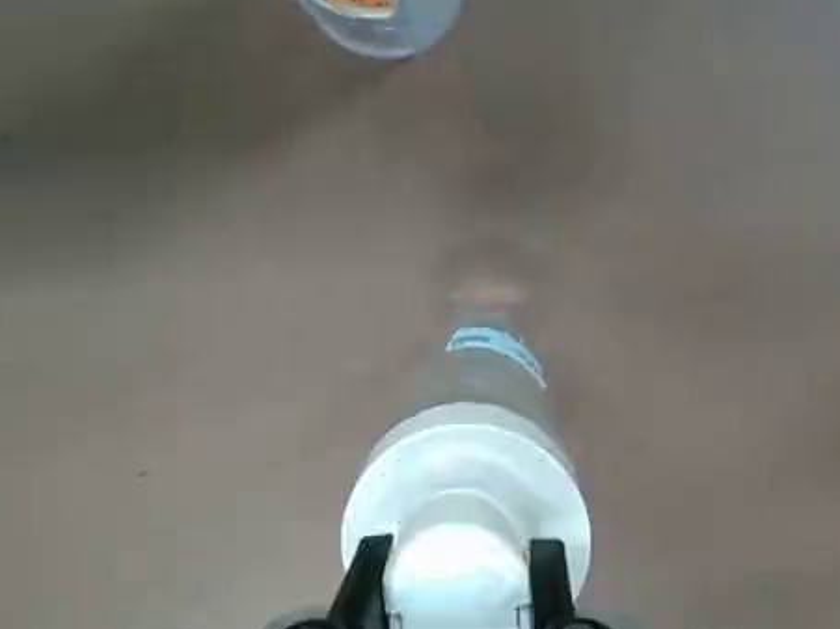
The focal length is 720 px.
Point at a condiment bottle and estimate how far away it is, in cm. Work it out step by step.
Position in the image: (468, 471)
Opposite edges: (365, 465), (583, 580)
Size in the image = √((583 - 365)² + (580 - 465)²) = 246 px
Actual size ≈ 6.0 cm
Distance from the camera = focal length · actual size / size in the image = 720 · 6.0 / 246 = 17.6 cm
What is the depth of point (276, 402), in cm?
42.6
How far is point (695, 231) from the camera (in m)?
0.43
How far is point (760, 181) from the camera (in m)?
0.42
